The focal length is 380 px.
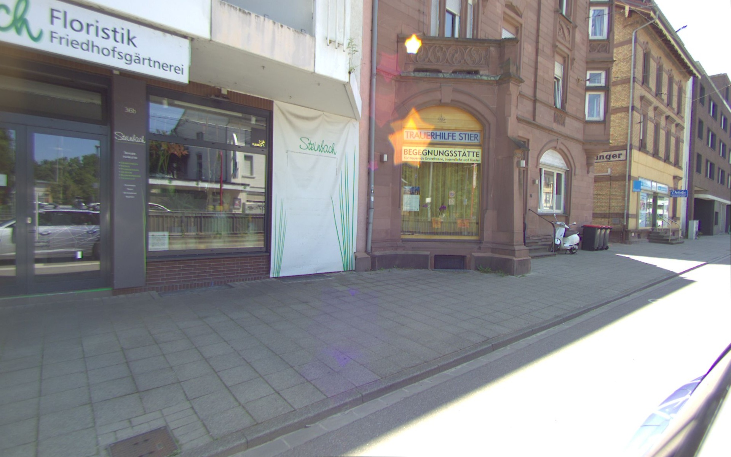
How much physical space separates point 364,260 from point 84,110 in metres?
5.75

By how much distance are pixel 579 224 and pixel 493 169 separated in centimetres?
947

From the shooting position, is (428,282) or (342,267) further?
(342,267)

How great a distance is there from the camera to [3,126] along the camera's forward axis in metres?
4.83

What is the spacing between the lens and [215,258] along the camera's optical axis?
6.55 m

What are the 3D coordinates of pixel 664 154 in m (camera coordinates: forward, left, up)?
(24.79, -19.91, 4.40)

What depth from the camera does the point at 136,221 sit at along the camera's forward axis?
5643 millimetres

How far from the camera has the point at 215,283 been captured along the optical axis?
6.50m

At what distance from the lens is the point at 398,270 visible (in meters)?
8.57

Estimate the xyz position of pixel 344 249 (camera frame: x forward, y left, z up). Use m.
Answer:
(8.32, 0.35, -0.54)

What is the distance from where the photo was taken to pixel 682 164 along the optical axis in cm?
2843

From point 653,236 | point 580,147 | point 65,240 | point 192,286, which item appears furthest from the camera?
point 653,236

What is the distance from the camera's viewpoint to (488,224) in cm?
944

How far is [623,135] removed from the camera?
2164 cm

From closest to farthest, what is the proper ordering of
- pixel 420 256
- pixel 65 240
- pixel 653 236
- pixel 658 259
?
pixel 65 240, pixel 420 256, pixel 658 259, pixel 653 236

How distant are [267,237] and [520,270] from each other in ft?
19.2

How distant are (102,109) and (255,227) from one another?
294cm

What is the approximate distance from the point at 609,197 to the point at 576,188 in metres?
8.12

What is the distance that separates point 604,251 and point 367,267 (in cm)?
1188

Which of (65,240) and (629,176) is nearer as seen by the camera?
(65,240)

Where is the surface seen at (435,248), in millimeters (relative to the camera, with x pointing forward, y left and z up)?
(9300, -1843, -564)

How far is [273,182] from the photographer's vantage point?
715 cm

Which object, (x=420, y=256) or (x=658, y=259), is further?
(x=658, y=259)
